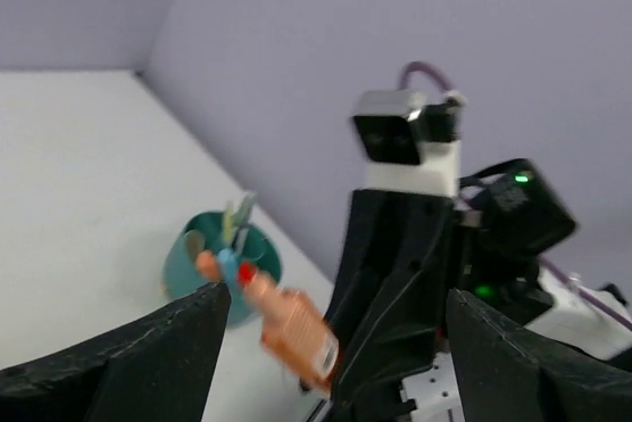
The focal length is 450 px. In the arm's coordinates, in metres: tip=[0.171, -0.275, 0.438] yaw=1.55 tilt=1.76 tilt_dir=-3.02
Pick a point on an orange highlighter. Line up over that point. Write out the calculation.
Orange highlighter: at (298, 337)
Going straight down, the gripper lands at: (281, 351)
Gap right in the picture ~ 0.006 m
Gap up in the picture ~ 0.010 m
Picture right, in the arm's axes = (cos(yaw), sin(yaw)) = (cos(1.55), sin(1.55)) = (0.021, 1.000)
Picture up, in the arm's axes = (-sin(yaw), cos(yaw)) = (-1.000, 0.021)
Move = gap right * picture right + gap up * picture up = 0.006 * (0.021, 1.000) + 0.010 * (-1.000, 0.021) = (-0.010, 0.006) m
Target = tip + move = (0.171, -0.275) + (-0.010, 0.006) = (0.161, -0.269) m
Distance to move = sqrt((-0.010)**2 + 0.006**2) = 0.012 m
Lined up already (within 0.02 m)? 0.012 < 0.02, so yes
